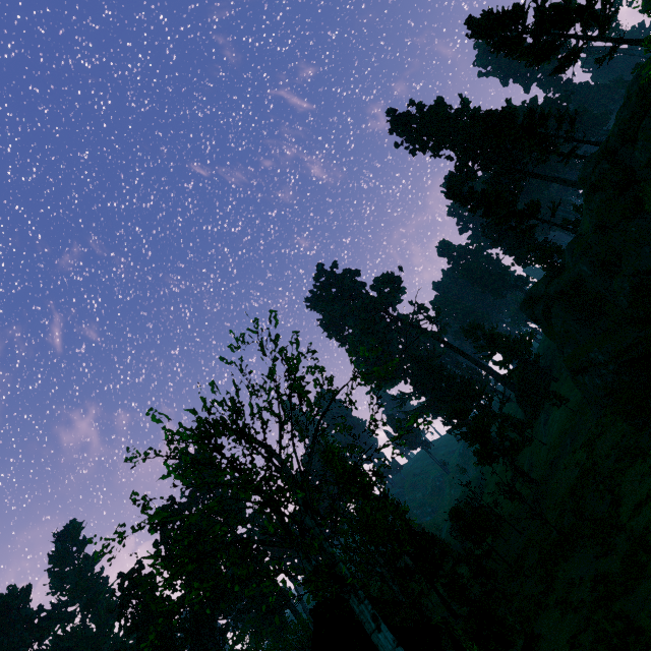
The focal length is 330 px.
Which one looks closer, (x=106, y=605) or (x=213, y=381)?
(x=213, y=381)

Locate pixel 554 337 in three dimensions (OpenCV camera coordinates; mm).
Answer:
(25413, 1296, 36062)

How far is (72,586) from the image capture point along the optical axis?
255 ft

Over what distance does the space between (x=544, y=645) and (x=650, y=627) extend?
1008 centimetres

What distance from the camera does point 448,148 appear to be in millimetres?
55938

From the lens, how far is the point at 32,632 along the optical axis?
247 ft

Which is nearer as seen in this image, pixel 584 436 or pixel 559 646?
pixel 559 646

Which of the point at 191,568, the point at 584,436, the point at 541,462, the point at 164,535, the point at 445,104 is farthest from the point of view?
the point at 164,535

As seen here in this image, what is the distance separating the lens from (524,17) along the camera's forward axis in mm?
28922

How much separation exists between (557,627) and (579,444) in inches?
774

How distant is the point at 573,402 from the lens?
37.8m

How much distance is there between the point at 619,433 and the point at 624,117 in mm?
22159

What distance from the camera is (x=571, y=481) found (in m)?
26.3

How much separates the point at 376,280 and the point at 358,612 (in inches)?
2542

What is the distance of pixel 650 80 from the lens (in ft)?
67.5

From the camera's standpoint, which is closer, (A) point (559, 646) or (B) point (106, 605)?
(A) point (559, 646)

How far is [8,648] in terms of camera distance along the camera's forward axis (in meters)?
72.7

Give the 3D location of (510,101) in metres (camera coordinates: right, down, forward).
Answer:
(29.30, -35.59, 51.66)

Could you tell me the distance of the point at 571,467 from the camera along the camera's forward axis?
28141 millimetres

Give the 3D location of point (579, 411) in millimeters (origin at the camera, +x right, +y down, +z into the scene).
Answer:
(26290, 8904, 33719)

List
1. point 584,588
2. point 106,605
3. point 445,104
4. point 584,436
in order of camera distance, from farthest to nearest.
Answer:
point 106,605, point 445,104, point 584,436, point 584,588

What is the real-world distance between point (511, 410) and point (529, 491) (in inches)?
1393

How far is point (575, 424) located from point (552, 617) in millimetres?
23095
